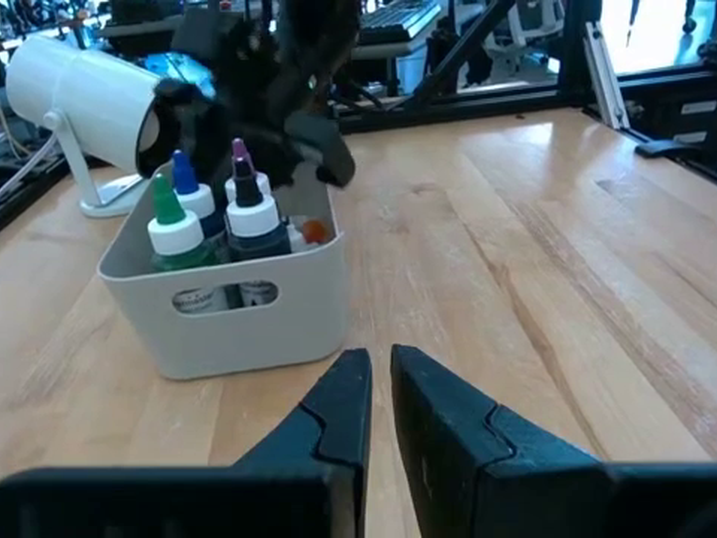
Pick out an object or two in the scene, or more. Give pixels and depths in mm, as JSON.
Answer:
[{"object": "grey tray", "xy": [241, 323], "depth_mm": 278}]

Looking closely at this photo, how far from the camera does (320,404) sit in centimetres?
7.6

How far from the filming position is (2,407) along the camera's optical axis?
0.289 metres

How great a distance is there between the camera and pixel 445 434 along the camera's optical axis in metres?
0.071

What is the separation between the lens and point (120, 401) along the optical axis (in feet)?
0.939

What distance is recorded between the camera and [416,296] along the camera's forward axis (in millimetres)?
352

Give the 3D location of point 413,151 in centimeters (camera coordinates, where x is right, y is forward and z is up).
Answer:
(6.7, 61.3, 14.7)

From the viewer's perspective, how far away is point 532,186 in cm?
49.4

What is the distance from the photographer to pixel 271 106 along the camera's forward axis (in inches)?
12.96

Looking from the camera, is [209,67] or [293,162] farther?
[293,162]

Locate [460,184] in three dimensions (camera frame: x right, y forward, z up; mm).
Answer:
(106, 512, 88)

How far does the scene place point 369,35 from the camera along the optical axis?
90.3 centimetres

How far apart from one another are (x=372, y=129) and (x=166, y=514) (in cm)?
70.5

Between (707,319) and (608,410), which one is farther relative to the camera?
(707,319)

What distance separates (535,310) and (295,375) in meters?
0.164

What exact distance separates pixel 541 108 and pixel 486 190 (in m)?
0.285

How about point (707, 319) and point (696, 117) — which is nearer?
point (707, 319)

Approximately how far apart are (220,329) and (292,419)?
0.221 m
